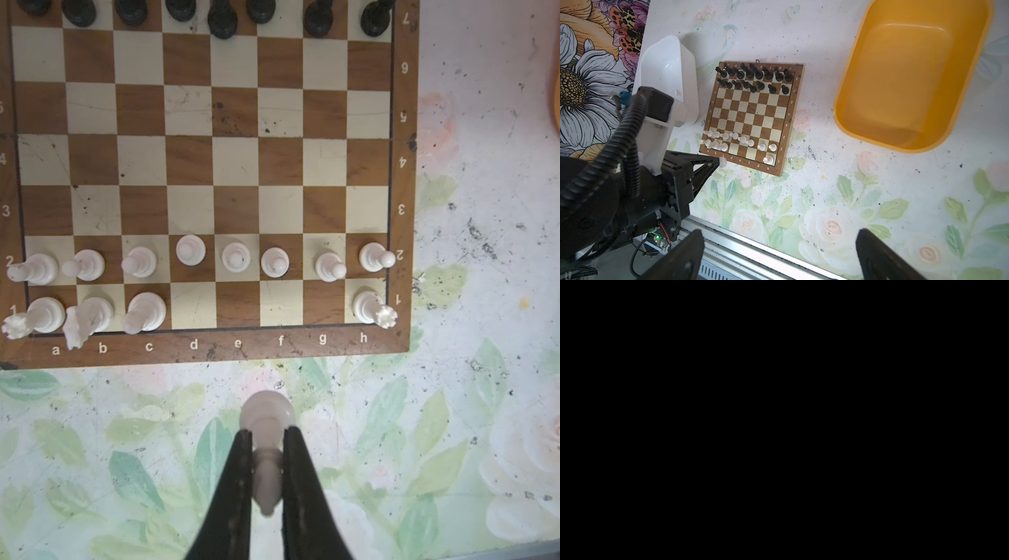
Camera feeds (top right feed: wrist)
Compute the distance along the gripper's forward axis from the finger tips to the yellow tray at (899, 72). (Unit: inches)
approx. 10.3 inches

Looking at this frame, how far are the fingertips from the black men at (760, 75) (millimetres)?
approx. 356 millimetres

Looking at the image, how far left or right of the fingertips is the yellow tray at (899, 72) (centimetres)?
right: 23.0 centimetres

